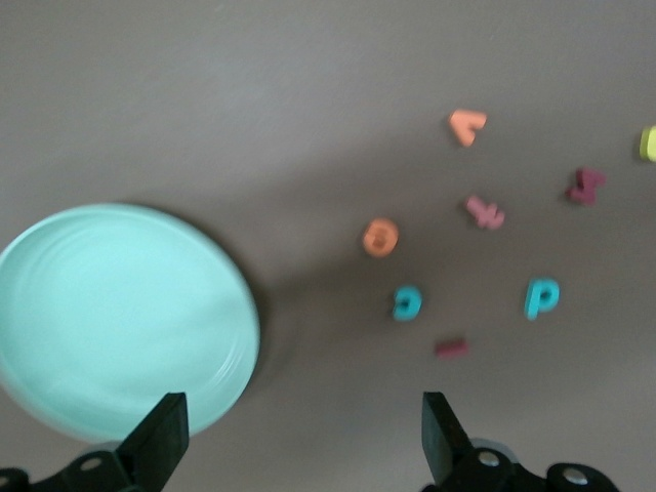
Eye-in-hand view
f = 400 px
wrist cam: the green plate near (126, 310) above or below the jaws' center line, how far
0.2 centimeters up.
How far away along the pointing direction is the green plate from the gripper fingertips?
14.8 centimeters.
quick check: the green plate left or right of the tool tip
Left.
